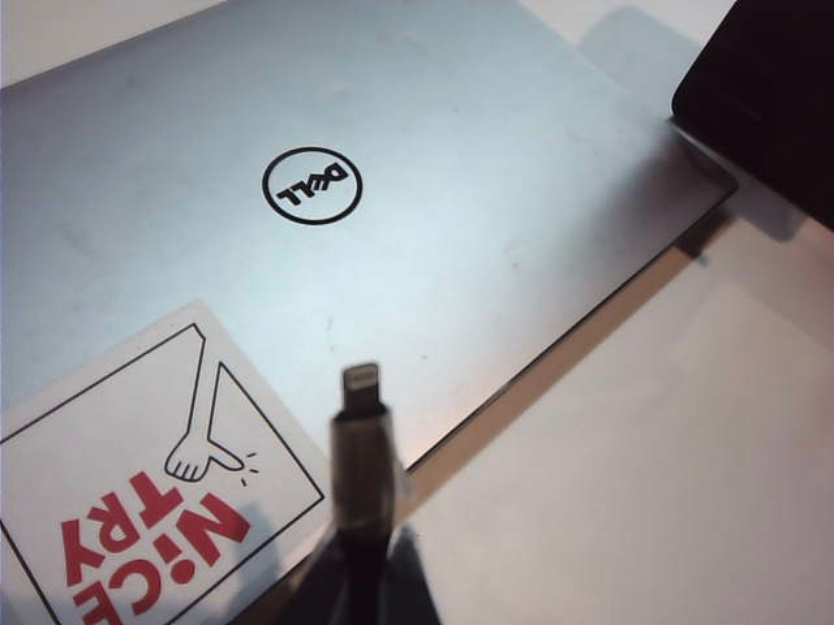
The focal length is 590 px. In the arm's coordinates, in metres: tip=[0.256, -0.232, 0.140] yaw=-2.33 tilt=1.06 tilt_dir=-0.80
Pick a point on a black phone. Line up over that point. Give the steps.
Black phone: pixel (753, 97)
Where the gripper would land: (370, 550)
Offset right in the picture ~ 0.160 m
Offset up in the picture ~ 0.212 m
Picture right, in the arm's axes = (cos(yaw), sin(yaw)) = (cos(-2.33), sin(-2.33)) = (-0.688, -0.725)
Picture up, in the arm's axes = (-sin(yaw), cos(yaw)) = (0.725, -0.688)
Move = offset right * picture right + offset up * picture up = 0.160 * (-0.688, -0.725) + 0.212 * (0.725, -0.688) = (0.044, -0.262) m
Goal = tip + move = (0.256, -0.232) + (0.044, -0.262) = (0.300, -0.494) m
Distance to move = sqrt(0.044**2 + (-0.262)**2) = 0.266 m
Already lined up (within 0.02 m)? 0.266 >= 0.02, so no
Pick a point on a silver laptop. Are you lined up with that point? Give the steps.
Silver laptop: pixel (409, 188)
Where the gripper would land: (370, 550)
Offset right in the picture ~ 0.006 m
Offset up in the picture ~ 0.160 m
Picture right, in the arm's axes = (cos(yaw), sin(yaw)) = (cos(-2.33), sin(-2.33)) = (-0.688, -0.725)
Picture up, in the arm's axes = (-sin(yaw), cos(yaw)) = (0.725, -0.688)
Move = offset right * picture right + offset up * picture up = 0.006 * (-0.688, -0.725) + 0.160 * (0.725, -0.688) = (0.112, -0.114) m
Goal = tip + move = (0.256, -0.232) + (0.112, -0.114) = (0.368, -0.346) m
Distance to move = sqrt(0.112**2 + (-0.114)**2) = 0.160 m
Lined up (within 0.02 m)? 0.160 >= 0.02, so no
